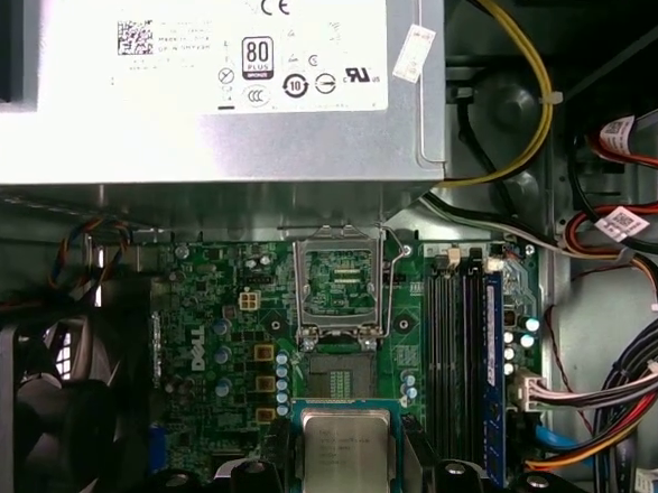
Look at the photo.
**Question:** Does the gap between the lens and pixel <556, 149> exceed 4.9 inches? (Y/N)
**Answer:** Y

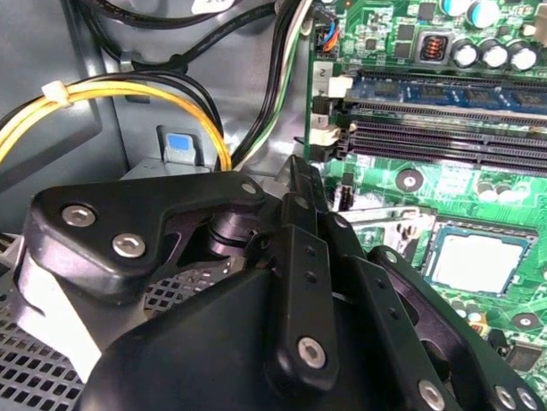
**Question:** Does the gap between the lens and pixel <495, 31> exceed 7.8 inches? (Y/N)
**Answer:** N

